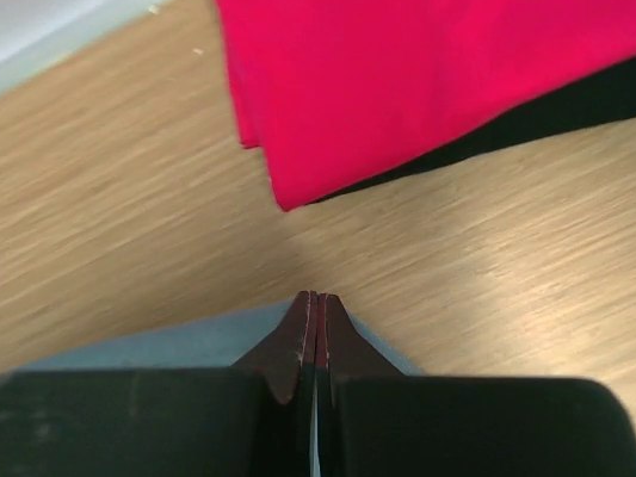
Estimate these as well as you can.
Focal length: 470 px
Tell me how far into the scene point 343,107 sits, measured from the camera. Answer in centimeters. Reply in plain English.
The camera sees point 343,107 at a depth of 29.6 centimeters.
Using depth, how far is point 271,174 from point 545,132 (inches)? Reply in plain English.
From point 271,174 to point 545,132 it is 7.0 inches.
